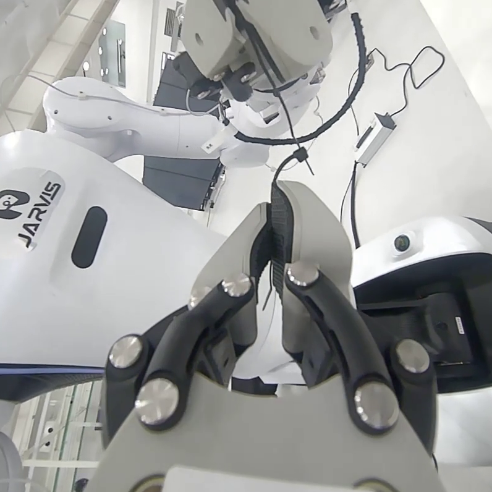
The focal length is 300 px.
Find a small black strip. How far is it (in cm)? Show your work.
Position in the image: (88, 241)
Edge pixels: (79, 267), (99, 207)
Size in the image = sqrt((99 - 79)^2 + (267 - 207)^2) = 63 px
Actual size ≈ 6.8 cm
Distance = focal length * actual size / size in the image = 300 * 6.8 / 63 = 32.4 cm
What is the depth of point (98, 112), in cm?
43.6
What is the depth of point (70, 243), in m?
0.287
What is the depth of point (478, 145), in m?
1.038
